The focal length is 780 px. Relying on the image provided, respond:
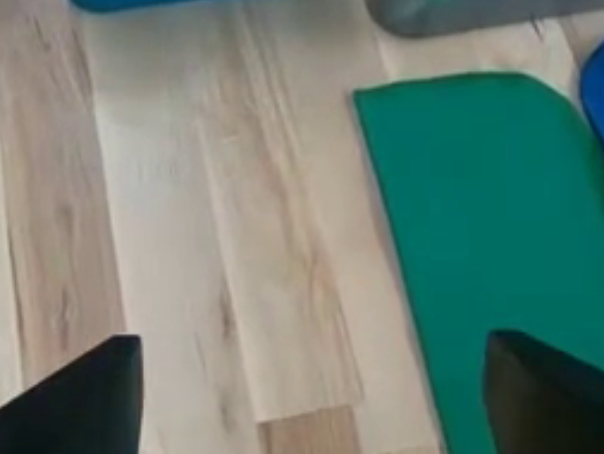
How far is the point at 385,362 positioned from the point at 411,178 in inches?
3.21

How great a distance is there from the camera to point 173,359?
1.007 ft

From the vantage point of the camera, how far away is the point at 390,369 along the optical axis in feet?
1.020

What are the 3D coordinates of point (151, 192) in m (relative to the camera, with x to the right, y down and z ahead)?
(-0.066, -0.015, 0.332)

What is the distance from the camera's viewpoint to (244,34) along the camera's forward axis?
36.4 centimetres

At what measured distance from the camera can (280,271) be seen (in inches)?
12.71

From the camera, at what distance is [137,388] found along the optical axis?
0.097 meters

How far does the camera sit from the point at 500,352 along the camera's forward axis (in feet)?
0.337

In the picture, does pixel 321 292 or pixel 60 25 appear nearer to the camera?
pixel 321 292

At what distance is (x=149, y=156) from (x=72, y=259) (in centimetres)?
5.6

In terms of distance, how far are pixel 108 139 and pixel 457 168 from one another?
15.4 centimetres

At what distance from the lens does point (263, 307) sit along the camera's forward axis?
0.317m

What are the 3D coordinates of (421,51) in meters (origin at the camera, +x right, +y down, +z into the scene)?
(0.055, -0.082, 0.365)

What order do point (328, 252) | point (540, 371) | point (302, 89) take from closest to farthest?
1. point (540, 371)
2. point (328, 252)
3. point (302, 89)

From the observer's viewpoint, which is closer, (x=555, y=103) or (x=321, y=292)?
(x=321, y=292)

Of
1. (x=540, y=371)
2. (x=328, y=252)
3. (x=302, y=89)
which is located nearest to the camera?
(x=540, y=371)

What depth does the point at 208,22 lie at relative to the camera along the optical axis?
365 mm

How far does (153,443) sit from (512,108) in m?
0.213

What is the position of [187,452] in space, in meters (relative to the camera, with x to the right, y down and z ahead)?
(-0.044, 0.087, 0.294)

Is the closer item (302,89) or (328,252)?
(328,252)

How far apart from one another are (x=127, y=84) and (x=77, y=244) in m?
0.080

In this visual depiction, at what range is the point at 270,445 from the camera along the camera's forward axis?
298 millimetres

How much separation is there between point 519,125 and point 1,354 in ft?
0.798
